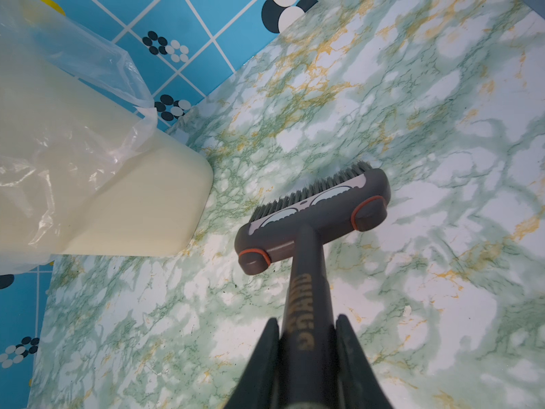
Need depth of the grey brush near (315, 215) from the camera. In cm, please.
16.9 centimetres

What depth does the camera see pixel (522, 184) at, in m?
0.181 metres

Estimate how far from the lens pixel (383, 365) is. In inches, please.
8.5 inches

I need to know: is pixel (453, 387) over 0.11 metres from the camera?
yes

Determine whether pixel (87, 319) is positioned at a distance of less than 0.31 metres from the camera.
no

